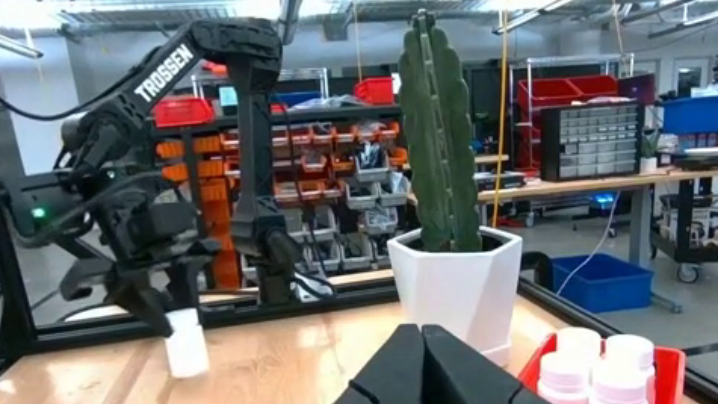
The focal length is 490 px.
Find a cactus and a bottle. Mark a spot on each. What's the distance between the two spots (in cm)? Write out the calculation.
Cactus: at (430, 65), depth: about 46.4 cm
Bottle: at (564, 376), depth: about 35.9 cm
Gap in the image plane: about 28.2 cm
Depth gap = 46.4 - 35.9 = 10.5 cm
Straight-line distance = sqrt(gap in the image plane^2 + depth gap^2) = sqrt(28.2^2 + 10.5^2) = 30.1 cm
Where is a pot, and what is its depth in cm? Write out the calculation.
Position in the image: (455, 286)
Edge pixels: (396, 285), (514, 298)
Span in the image = sqrt((514 - 396)^2 + (298 - 285)^2) = 119 px
Actual span: about 12.3 cm
Distance from the camera = focal length * actual span / span in the image = 490 * 12.3 / 119 = 50.6 cm
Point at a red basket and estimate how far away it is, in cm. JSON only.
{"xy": [671, 357], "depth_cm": 41.5}
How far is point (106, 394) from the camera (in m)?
0.538
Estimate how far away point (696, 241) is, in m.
3.076
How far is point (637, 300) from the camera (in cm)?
272.0
